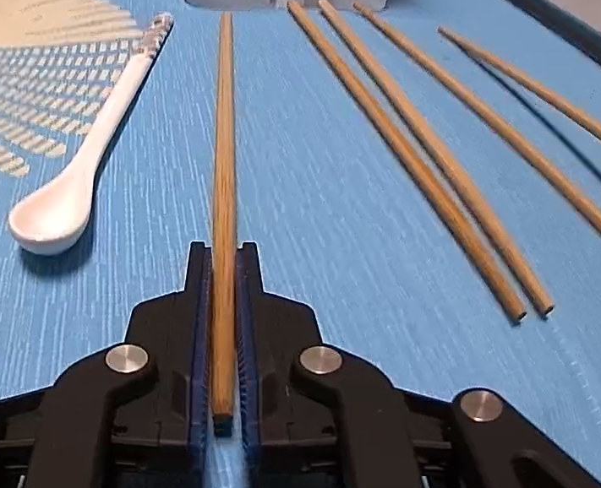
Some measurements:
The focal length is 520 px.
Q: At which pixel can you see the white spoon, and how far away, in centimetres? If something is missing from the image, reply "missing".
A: 90,169, 16.0cm
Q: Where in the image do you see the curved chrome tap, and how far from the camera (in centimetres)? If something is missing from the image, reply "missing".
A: missing
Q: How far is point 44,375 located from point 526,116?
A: The real-world distance between point 44,375 and point 526,116 is approximately 24.0cm.
